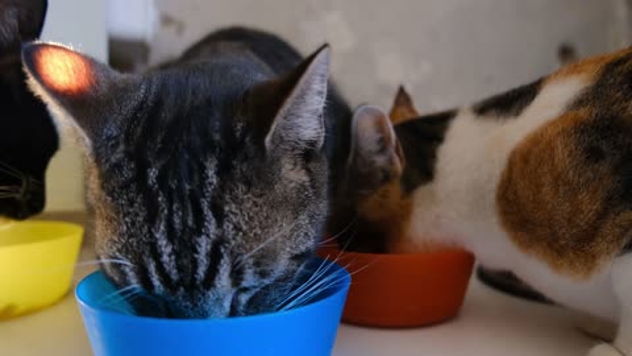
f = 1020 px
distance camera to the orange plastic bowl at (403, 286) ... 73.8 cm
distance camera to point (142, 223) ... 59.0 cm
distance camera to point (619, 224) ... 65.5 cm
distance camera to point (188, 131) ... 60.7 cm
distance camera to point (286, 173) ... 61.9 cm
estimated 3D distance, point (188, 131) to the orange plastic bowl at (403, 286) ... 21.8 cm
